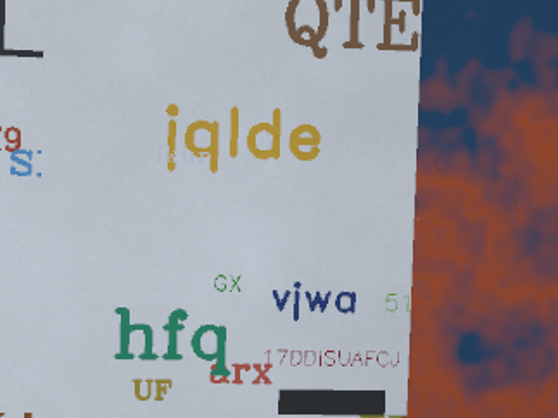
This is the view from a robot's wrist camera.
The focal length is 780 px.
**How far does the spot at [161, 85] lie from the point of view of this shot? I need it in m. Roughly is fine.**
Roughly 0.17 metres from the viewpoint.

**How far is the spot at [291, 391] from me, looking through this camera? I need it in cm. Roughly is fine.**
Approximately 18 centimetres.

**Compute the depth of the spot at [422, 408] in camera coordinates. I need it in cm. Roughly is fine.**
The camera is 18 centimetres from the spot at [422, 408].

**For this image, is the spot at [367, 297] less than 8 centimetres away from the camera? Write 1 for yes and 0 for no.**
0

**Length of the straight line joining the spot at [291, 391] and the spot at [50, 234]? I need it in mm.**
65 millimetres or so.

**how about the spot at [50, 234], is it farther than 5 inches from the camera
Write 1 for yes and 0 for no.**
1

